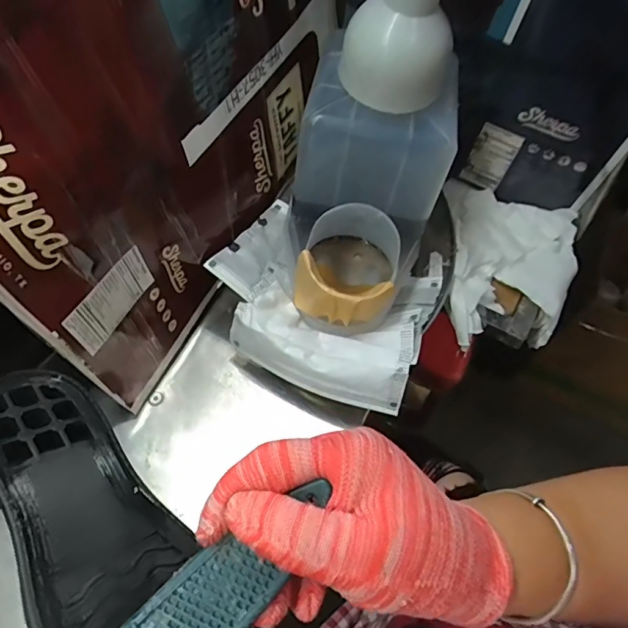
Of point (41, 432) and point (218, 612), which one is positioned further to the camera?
point (41, 432)

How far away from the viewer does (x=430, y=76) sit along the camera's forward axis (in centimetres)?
39.7

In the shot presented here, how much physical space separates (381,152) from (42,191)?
255mm

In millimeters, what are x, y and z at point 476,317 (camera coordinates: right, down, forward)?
(167, 3, 502)

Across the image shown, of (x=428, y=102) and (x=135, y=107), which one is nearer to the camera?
(x=135, y=107)

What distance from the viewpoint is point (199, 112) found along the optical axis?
0.393 m

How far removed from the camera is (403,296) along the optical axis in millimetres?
498

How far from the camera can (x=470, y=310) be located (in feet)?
1.641

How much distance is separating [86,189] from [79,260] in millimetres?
49

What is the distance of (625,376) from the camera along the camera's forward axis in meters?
1.039

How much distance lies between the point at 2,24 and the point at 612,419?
1.334m

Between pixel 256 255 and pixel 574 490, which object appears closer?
pixel 574 490

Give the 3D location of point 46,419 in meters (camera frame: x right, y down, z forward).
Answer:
(-0.151, 0.060, 0.274)

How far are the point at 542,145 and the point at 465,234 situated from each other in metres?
0.118

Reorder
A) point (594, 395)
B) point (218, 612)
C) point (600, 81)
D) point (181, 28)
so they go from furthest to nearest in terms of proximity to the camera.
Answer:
point (594, 395), point (600, 81), point (181, 28), point (218, 612)

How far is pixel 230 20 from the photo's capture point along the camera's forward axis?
0.391 metres

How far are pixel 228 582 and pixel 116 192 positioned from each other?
0.258m

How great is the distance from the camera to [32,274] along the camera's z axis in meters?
0.306

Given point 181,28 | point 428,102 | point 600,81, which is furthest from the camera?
point 600,81

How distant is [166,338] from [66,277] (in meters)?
0.142

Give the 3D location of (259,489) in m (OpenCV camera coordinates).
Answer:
(-0.022, 0.071, 0.197)

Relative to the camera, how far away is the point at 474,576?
7.89 inches

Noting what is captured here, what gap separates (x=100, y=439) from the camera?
0.277m
